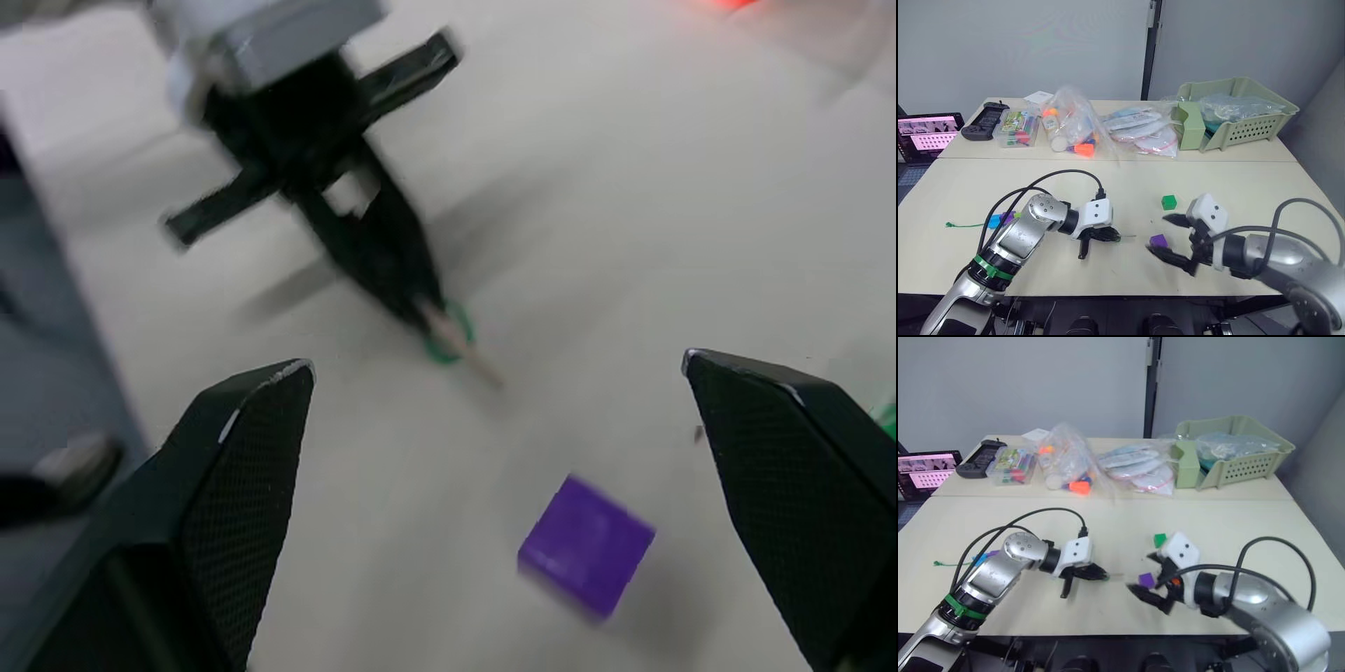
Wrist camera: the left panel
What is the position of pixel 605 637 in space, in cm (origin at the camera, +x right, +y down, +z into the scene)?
(4.5, 8.7, 15.4)

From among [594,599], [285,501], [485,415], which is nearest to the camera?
[285,501]

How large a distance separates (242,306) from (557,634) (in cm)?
17.3

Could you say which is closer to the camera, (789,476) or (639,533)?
(789,476)

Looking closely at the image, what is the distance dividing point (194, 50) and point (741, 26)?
1.192 ft

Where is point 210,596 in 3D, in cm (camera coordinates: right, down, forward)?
(-2.7, 2.9, 6.1)

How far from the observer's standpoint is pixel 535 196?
26.8cm

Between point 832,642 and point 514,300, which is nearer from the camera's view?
point 832,642

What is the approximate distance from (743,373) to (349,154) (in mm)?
153

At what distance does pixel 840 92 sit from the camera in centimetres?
31.8

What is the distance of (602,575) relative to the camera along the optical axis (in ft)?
0.478

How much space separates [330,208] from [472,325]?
0.240 feet

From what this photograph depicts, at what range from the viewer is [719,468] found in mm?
88

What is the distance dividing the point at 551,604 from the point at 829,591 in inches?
4.45

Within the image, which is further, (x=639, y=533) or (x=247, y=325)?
(x=247, y=325)

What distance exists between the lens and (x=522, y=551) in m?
0.157

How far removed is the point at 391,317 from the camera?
22.7 cm

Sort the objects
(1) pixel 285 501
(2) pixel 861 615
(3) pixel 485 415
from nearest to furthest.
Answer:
(2) pixel 861 615 < (1) pixel 285 501 < (3) pixel 485 415

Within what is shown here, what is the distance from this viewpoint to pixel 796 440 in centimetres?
7.0

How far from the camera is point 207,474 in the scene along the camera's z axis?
0.198ft

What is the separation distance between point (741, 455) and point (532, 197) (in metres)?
0.205

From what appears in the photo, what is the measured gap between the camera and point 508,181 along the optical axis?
273mm

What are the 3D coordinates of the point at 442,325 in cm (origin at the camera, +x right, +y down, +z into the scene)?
(-0.2, -0.2, 20.6)
